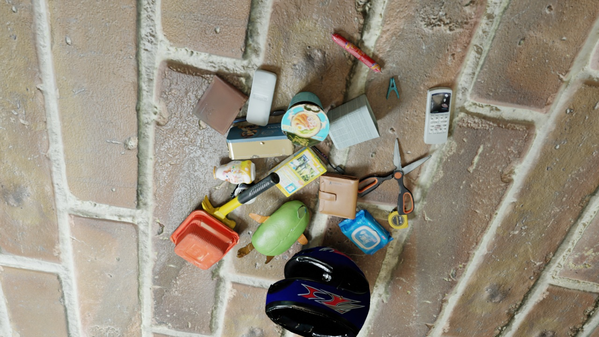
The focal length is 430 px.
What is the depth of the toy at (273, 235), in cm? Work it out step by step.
Opposite edges: (237, 257), (307, 207)
Actual span ≈ 24.5 cm
Apparent span = sqrt((307 - 237)^2 + (257 - 207)^2) = 86 px
Distance from the camera = focal length * actual span / apparent span = 430 * 24.5 / 86 = 122.5 cm
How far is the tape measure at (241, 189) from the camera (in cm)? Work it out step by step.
Opposite edges: (231, 197), (256, 197)
Actual span ≈ 6.8 cm
Apparent span = 256 - 231 = 25 px
Distance from the camera = focal length * actual span / apparent span = 430 * 6.8 / 25 = 117.0 cm
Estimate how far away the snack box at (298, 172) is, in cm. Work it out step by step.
Opposite edges: (276, 185), (319, 157)
Actual span ≈ 13.8 cm
Apparent span = sqrt((319 - 276)^2 + (185 - 157)^2) = 51 px
Distance from the camera = focal length * actual span / apparent span = 430 * 13.8 / 51 = 116.4 cm
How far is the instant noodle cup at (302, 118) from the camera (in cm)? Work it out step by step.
Opposite edges: (305, 91), (305, 146)
Actual span ≈ 13.2 cm
Apparent span = 146 - 91 = 55 px
Distance from the camera = focal length * actual span / apparent span = 430 * 13.2 / 55 = 103.2 cm
